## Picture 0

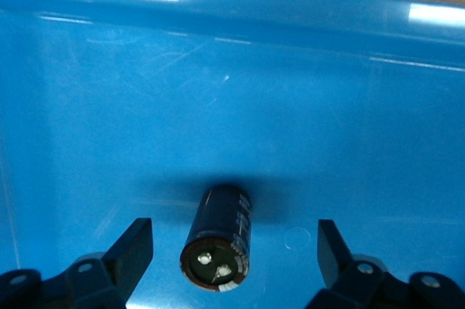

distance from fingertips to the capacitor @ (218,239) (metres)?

approx. 0.042 m

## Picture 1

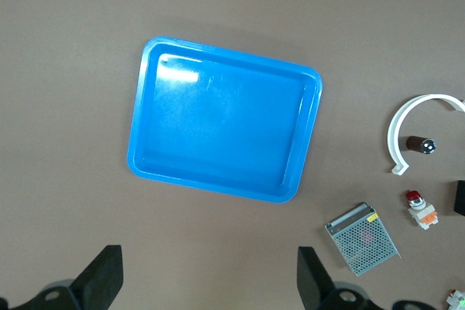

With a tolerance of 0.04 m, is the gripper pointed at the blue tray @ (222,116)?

no

